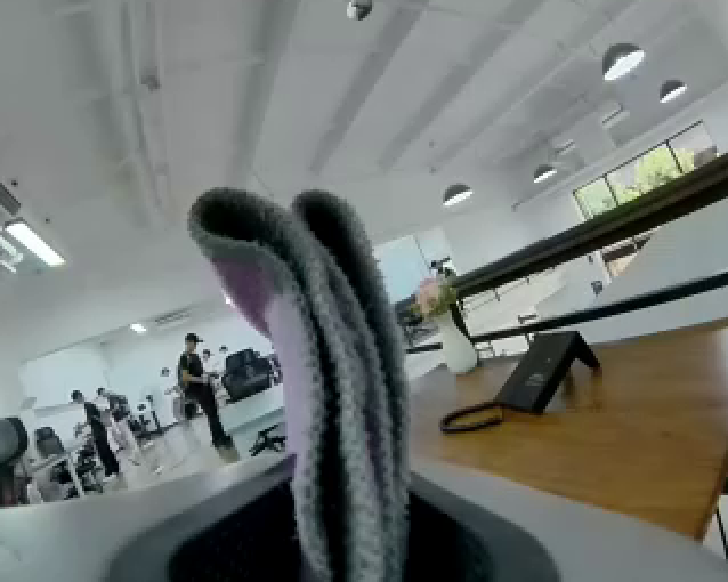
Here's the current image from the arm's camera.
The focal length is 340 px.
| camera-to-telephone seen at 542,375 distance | 0.74 metres. |
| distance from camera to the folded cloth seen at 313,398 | 0.09 metres. |
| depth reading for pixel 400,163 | 6.71 metres. |
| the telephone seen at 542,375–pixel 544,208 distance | 7.16 metres. |
